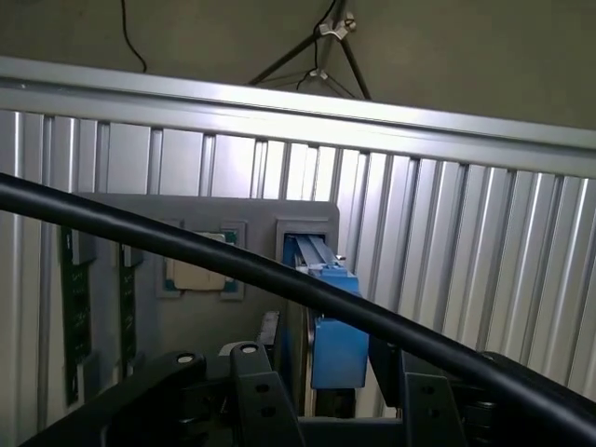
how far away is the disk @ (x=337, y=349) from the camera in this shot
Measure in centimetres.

12.9 centimetres

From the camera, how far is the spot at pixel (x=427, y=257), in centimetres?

29.4 centimetres

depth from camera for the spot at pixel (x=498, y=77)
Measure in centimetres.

115.2 centimetres

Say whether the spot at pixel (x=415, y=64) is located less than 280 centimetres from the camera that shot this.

Yes

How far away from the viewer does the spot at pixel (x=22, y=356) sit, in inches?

11.3 inches

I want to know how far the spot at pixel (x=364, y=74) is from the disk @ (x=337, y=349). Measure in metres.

1.139 metres

